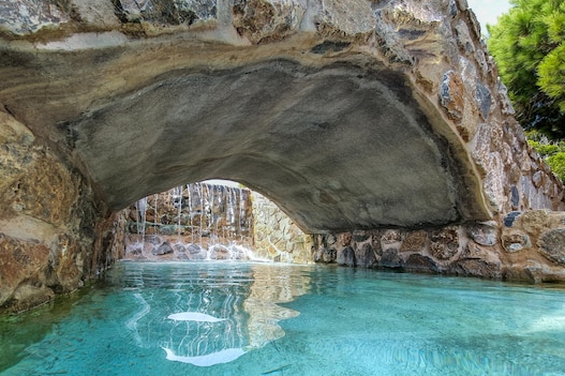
The wet rock located at (477, 268) is at a depth of 7.6 ft.
